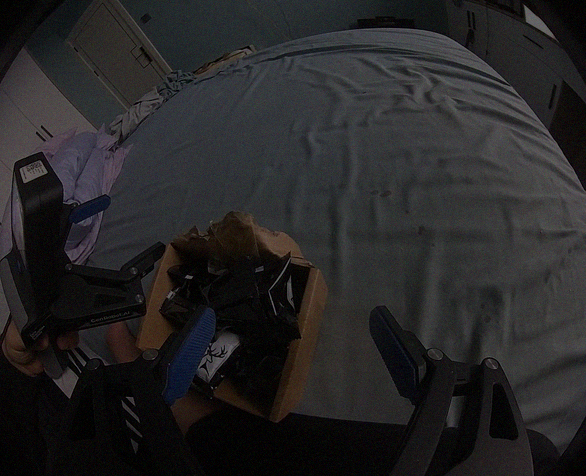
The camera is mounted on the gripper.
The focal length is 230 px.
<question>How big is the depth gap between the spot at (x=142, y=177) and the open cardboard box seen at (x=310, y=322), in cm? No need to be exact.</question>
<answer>34</answer>
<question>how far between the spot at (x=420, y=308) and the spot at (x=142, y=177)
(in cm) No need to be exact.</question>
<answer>68</answer>
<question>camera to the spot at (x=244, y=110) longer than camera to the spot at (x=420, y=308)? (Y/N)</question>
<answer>Y</answer>
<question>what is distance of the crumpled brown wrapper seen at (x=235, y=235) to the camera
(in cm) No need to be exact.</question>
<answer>20</answer>
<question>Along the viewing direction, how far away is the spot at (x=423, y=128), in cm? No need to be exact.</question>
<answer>27</answer>
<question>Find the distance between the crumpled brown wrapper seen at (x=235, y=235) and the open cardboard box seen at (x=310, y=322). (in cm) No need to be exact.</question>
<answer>10</answer>
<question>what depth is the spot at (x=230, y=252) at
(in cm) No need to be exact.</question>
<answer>20</answer>
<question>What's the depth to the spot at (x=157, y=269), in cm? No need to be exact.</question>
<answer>22</answer>
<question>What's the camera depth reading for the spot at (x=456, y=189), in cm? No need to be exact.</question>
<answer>22</answer>
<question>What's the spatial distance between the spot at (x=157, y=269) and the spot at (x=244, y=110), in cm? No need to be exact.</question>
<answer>42</answer>
